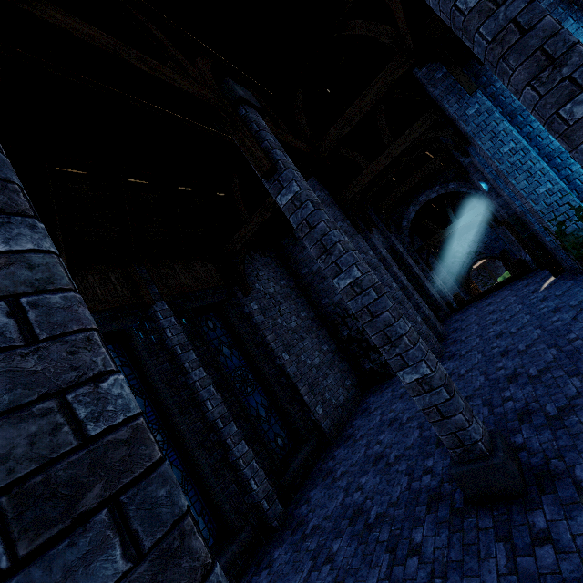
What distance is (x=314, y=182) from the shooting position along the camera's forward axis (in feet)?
36.8

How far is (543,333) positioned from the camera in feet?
23.4

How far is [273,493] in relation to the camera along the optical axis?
6.54 m

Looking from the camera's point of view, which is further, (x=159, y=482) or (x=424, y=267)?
(x=424, y=267)

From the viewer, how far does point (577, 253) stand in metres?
7.80

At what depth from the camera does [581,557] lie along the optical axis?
2.70m

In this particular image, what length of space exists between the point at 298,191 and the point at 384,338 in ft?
8.42

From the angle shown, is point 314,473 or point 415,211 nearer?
point 314,473

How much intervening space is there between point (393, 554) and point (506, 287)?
13223 mm

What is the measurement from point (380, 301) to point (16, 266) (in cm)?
383

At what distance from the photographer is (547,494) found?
3436mm

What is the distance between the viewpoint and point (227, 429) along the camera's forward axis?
662 centimetres

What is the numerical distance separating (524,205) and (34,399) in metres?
11.4

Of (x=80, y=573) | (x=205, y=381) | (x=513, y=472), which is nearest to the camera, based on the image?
(x=80, y=573)

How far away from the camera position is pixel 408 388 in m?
4.16

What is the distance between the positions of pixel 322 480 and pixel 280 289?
654cm

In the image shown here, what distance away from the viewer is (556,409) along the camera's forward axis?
4594 mm

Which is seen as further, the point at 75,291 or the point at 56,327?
the point at 75,291

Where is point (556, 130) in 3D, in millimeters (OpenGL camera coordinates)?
(2819, 1713, -3105)

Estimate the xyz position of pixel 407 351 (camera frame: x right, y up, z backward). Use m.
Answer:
(1.62, -0.83, -4.07)

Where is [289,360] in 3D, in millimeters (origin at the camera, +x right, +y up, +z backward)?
(-73, -2219, -9406)

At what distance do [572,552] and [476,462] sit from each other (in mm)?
1093

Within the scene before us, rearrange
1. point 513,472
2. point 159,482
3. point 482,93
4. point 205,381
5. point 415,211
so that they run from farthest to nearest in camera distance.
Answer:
point 415,211, point 482,93, point 205,381, point 513,472, point 159,482
